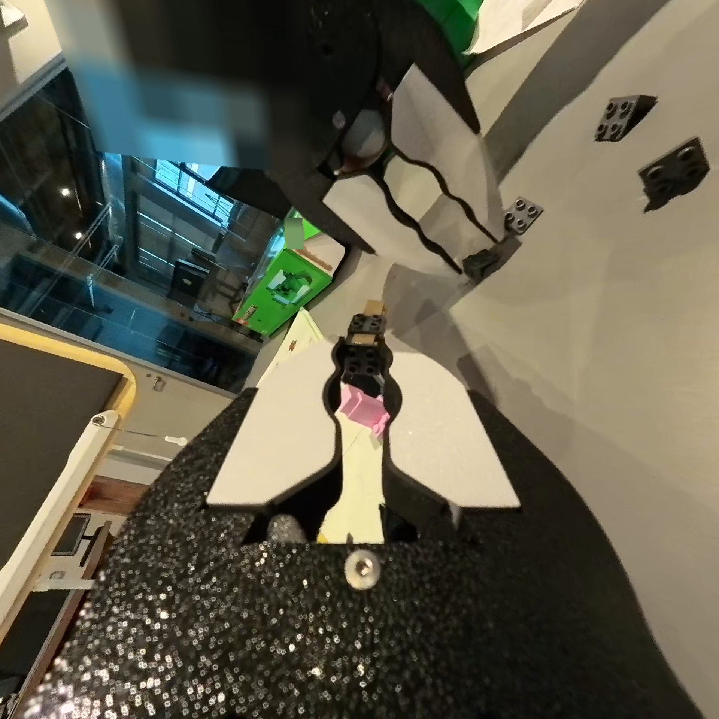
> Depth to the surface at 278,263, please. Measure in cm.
40.3 centimeters
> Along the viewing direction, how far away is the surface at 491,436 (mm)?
79 millimeters
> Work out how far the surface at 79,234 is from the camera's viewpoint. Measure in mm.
3951 millimeters
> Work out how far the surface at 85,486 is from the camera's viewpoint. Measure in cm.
33.2 centimeters
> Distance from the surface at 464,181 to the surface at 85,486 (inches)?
18.1 inches
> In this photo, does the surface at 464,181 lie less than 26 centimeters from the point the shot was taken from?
Yes
